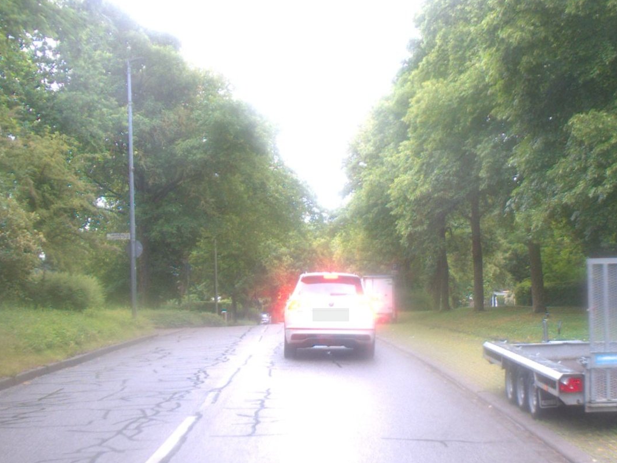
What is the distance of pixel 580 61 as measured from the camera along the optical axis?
64.8 feet

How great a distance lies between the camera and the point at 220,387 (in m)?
13.4

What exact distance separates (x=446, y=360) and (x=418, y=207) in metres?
12.8

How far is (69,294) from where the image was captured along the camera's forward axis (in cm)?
3016

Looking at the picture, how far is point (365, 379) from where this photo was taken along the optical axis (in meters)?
14.2

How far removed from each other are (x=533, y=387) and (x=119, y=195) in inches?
1555

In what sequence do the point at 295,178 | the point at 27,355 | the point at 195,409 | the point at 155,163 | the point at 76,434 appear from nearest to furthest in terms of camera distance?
the point at 76,434 → the point at 195,409 → the point at 27,355 → the point at 155,163 → the point at 295,178

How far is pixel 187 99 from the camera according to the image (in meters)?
47.2

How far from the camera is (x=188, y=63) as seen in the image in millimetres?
45264

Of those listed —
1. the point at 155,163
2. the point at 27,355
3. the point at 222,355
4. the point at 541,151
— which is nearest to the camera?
the point at 27,355

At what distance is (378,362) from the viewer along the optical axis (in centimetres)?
1755

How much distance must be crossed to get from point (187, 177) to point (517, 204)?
26.7m

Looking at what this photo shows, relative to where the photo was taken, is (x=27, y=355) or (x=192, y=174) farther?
(x=192, y=174)

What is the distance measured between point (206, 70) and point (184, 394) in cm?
3651

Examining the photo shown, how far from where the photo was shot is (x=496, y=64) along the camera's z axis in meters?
21.1

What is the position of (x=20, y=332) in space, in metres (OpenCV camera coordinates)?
(-5.69, 1.91, 18.92)

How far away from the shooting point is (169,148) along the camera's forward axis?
4698cm

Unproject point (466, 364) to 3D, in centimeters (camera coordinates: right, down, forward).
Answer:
(280, 224, 1643)

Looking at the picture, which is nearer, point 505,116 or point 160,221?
point 505,116

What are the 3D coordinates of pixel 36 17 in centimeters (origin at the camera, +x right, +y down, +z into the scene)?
(-325, -244, 1158)

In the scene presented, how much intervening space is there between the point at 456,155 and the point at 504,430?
1904 cm

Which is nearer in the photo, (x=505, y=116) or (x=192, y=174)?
(x=505, y=116)

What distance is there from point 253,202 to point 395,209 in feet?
78.1
